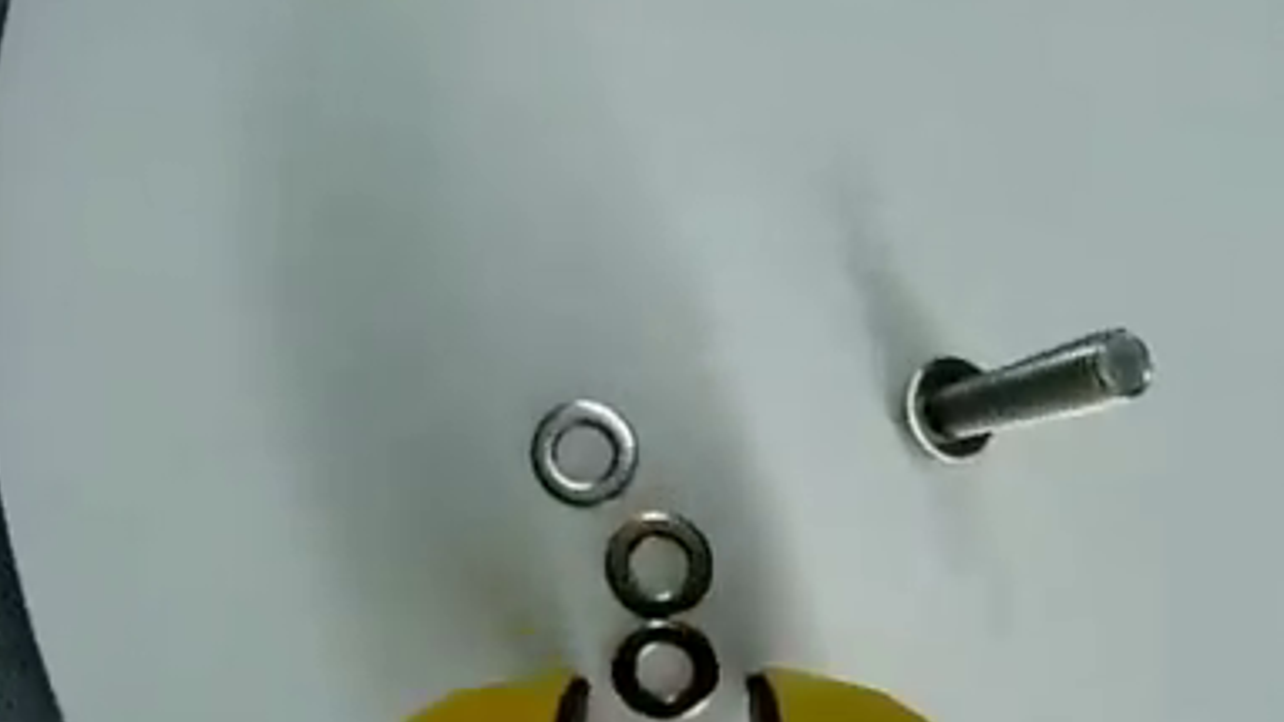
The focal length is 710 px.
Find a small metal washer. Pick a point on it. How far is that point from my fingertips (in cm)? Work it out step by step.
Where the fingertips would meet: at (694, 653), depth ≈ 12.8 cm
Small metal washer: at (583, 414), depth ≈ 13.1 cm
Forward = object depth - fingertip depth = 13.1 - 12.8 = 0.3 cm
Right of the fingertips ≈ -2.1 cm
Down from the fingertips ≈ -4.6 cm
Straight-line distance = √(forward² + right² + down²) = √(0.3² + (-2.1)² + (-4.6)²) = 5.1 cm
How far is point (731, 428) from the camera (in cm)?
13.0
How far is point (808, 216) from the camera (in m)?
0.137
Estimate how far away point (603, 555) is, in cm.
12.7
